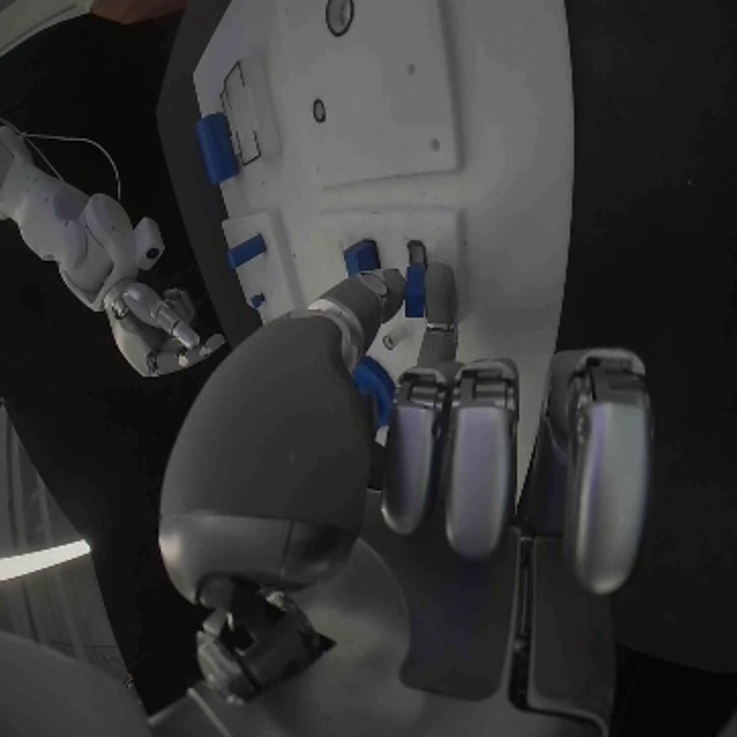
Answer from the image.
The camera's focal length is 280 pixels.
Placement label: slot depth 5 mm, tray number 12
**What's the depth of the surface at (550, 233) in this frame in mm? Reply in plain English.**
Somewhere near 94 millimeters.

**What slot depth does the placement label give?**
The label gives a slot depth of 5 mm.

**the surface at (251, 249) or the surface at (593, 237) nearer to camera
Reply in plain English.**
the surface at (593, 237)

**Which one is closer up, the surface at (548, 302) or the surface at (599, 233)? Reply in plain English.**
The surface at (599, 233) sits closer.

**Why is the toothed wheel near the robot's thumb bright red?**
It isn't red; the toothed wheel near the thumb is blue.

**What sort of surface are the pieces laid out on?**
A white tabletop

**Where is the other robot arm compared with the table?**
The other robot arm is next to the table, on the left side of the picture.

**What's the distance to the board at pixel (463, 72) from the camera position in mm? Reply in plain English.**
Somewhere near 84 millimeters.

